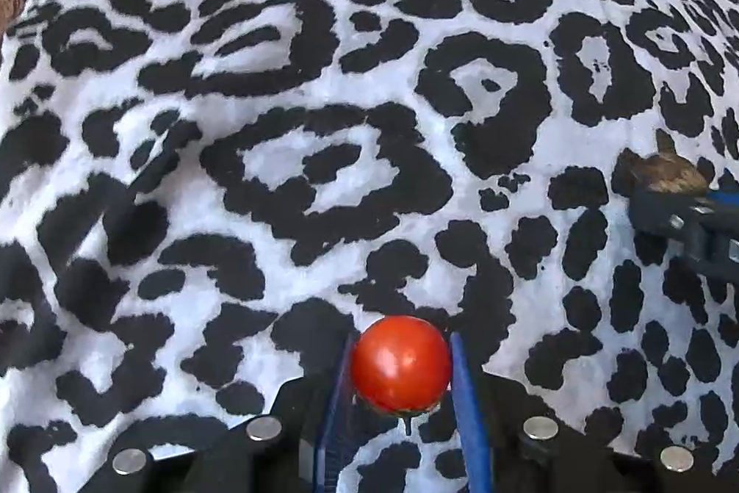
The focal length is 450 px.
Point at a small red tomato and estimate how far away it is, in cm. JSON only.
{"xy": [399, 366], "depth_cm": 10.8}
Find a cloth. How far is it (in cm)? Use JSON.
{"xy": [322, 81], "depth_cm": 19.7}
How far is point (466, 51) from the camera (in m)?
0.21
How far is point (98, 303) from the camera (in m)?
0.15
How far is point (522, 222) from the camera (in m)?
0.19
